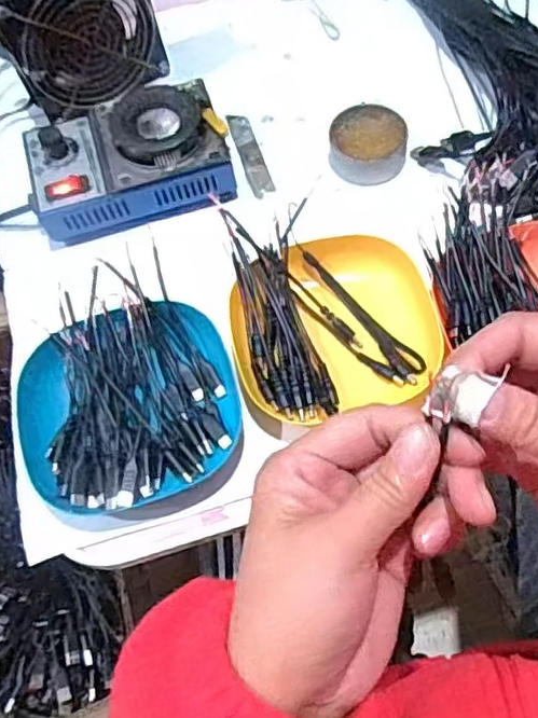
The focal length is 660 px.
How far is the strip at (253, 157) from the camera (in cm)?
56.0
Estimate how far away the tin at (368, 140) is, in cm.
54.5
